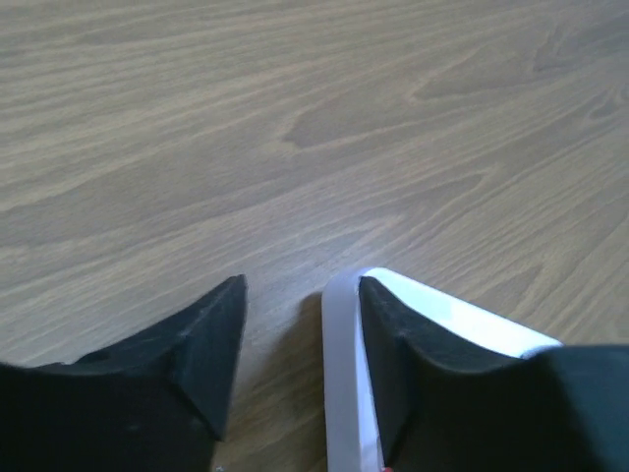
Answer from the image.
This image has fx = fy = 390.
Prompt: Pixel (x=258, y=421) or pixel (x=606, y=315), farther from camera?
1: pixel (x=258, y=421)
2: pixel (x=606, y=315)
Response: 2

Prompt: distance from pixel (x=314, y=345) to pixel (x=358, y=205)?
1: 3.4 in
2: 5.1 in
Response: 1

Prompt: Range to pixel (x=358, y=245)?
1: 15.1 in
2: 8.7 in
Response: 2

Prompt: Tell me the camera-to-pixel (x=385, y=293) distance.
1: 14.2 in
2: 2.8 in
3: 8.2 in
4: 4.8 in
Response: 4

